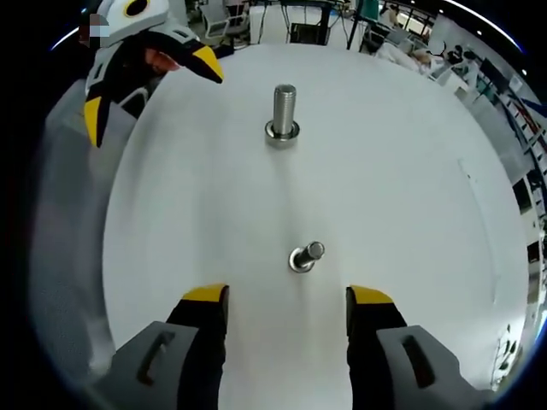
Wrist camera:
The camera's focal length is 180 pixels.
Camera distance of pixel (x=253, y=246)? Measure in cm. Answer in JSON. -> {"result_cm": 14.6}
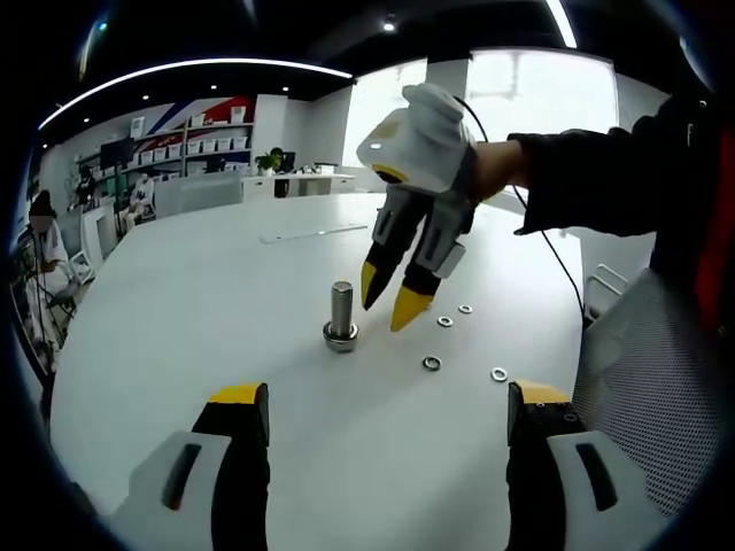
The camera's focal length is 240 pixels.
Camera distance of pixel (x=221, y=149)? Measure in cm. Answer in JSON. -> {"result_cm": 373.6}
